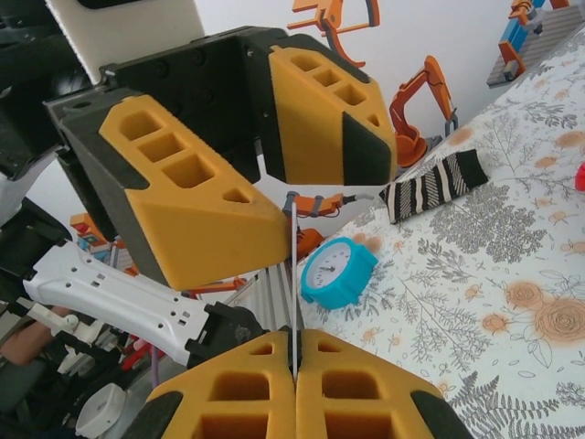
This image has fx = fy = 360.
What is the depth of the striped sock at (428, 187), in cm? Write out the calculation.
Actual span ≈ 14.4 cm
Edges: (387, 208), (479, 163)
Apparent span = sqrt((479 - 387)^2 + (208 - 163)^2) = 102 px
Depth = focal length * actual span / apparent span = 360 * 14.4 / 102 = 50.8 cm
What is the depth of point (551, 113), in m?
0.483
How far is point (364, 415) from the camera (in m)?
0.058
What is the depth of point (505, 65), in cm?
66.0
